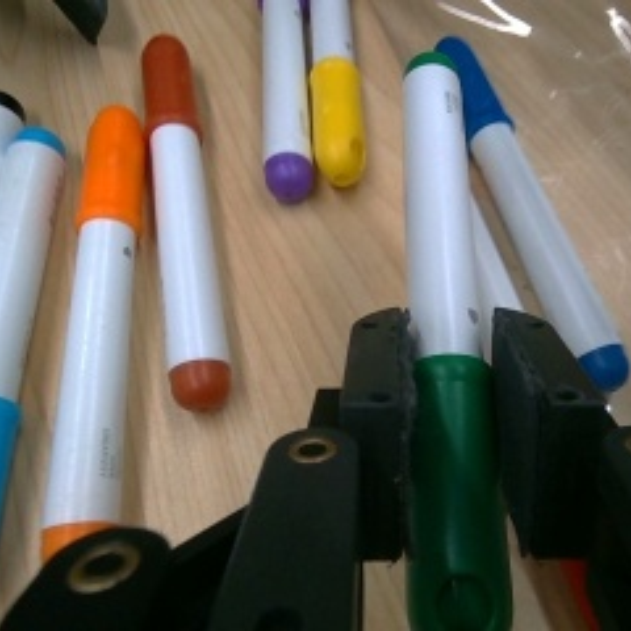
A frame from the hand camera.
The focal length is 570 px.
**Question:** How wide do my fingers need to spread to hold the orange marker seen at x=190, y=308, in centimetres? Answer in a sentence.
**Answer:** To grasp the orange marker seen at x=190, y=308, the gripper must open about 1.3 centimetres.

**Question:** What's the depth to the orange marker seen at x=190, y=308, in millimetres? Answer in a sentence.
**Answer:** The distance between the lens and the orange marker seen at x=190, y=308 is 145 millimetres.

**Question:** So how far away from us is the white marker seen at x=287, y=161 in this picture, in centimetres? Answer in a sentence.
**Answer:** The distance between the lens and the white marker seen at x=287, y=161 is 17.0 centimetres.

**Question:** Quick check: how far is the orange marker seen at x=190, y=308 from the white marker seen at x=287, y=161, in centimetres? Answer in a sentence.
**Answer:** The estimated distance from the white marker seen at x=287, y=161 to the orange marker seen at x=190, y=308 is 5.5 centimetres.

